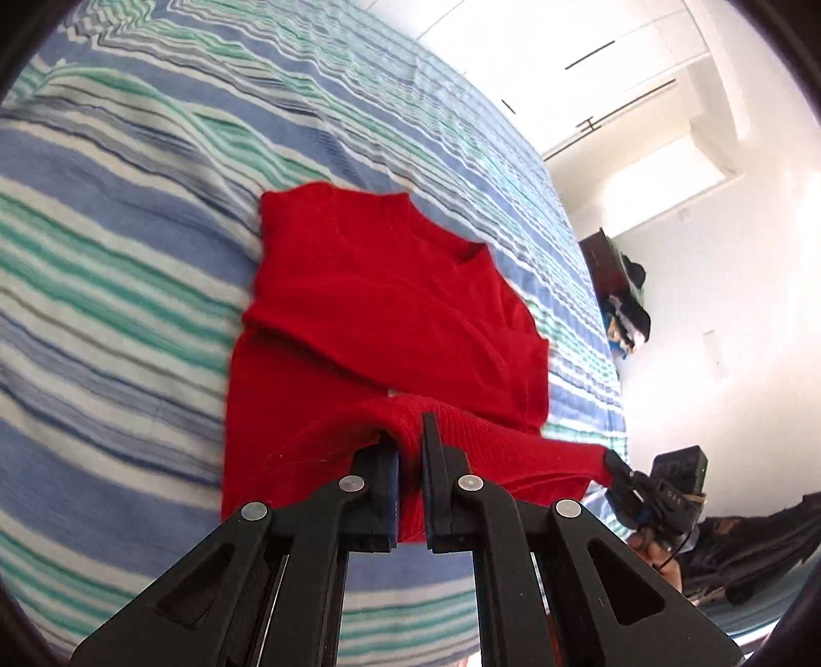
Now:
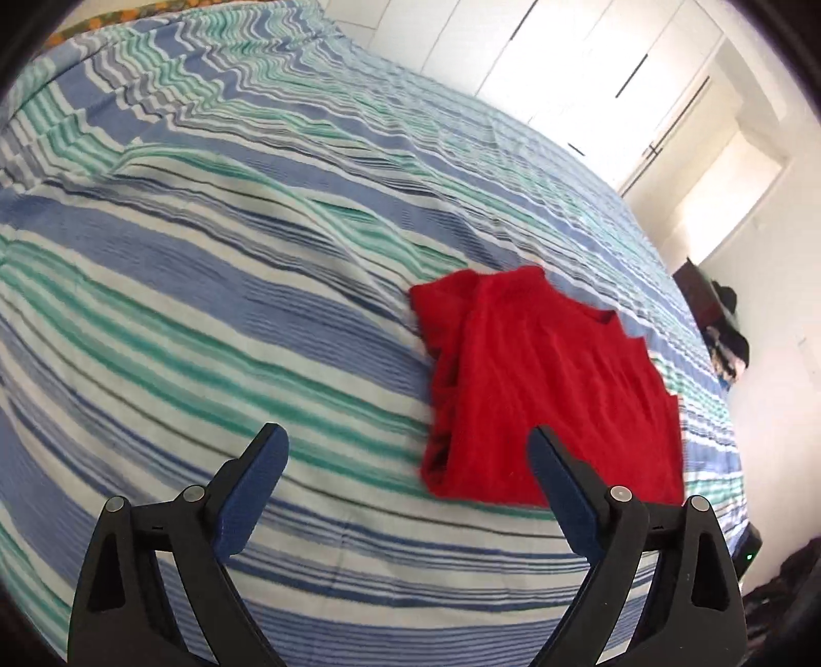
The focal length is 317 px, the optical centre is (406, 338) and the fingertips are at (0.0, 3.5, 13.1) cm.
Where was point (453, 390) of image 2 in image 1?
[274, 284]
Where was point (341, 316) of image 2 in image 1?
[189, 214]
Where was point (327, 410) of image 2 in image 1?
[158, 293]
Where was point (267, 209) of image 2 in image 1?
[151, 121]
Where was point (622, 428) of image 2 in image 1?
[466, 354]
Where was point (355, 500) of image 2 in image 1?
[173, 375]
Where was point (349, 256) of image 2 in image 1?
[210, 163]
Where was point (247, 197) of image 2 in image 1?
[138, 111]
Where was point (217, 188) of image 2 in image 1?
[115, 103]
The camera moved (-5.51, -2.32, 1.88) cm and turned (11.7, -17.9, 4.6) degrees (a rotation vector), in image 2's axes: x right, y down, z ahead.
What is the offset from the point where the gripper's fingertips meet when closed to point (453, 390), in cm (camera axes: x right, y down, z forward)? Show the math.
In image 1: (274, 284)
Lens distortion: too large to triangulate
Estimated depth: about 20.2 cm
Right of the camera = (x - centre x) * depth / focal length = (453 - 406) * 20.2 / 317 = 3.0 cm
Down from the camera = (y - centre y) * depth / focal length = (390 - 338) * 20.2 / 317 = 3.3 cm
Offset = (right, down, depth) - fingertips = (3.0, 3.3, 20.2) - (0.0, 3.5, 13.1) = (3.0, -0.2, 7.1) cm
Between the fingers? no
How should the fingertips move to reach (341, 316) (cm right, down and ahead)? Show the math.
In image 1: (189, 214)
Lens distortion: too large to triangulate
Estimated depth: about 21.8 cm
Right of the camera = (x - centre x) * depth / focal length = (341 - 406) * 21.8 / 317 = -4.5 cm
Down from the camera = (y - centre y) * depth / focal length = (316 - 338) * 21.8 / 317 = -1.5 cm
Offset = (right, down, depth) - fingertips = (-4.5, -1.5, 21.8) - (0.0, 3.5, 13.1) = (-4.5, -5.0, 8.7) cm
Between the fingers? no
